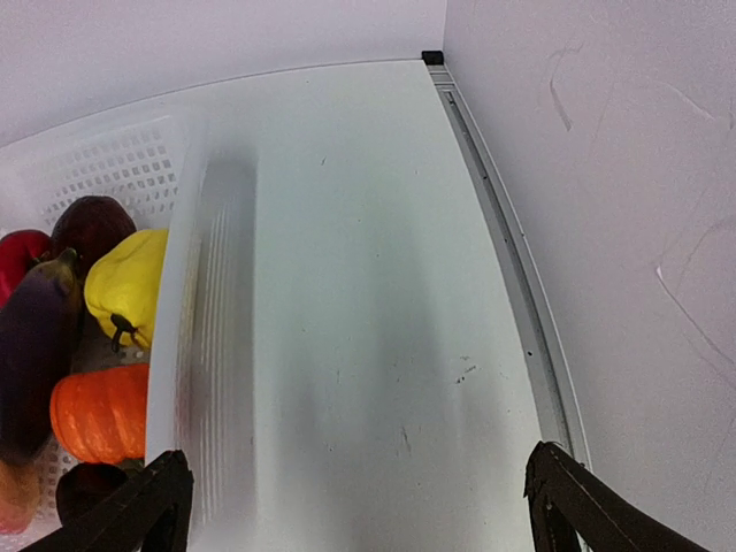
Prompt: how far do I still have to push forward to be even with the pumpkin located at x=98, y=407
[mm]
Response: Still 67 millimetres.

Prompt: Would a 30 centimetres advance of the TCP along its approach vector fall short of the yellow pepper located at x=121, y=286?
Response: No.

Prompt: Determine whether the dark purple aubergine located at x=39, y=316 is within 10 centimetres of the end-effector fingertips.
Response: No.

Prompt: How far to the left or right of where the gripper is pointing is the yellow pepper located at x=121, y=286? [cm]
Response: Looks like 14.8 centimetres left.

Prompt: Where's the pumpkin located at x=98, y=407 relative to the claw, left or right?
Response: Left, as far as I can tell.

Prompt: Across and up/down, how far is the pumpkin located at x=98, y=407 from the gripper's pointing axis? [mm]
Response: Move 141 millimetres left and 54 millimetres down.

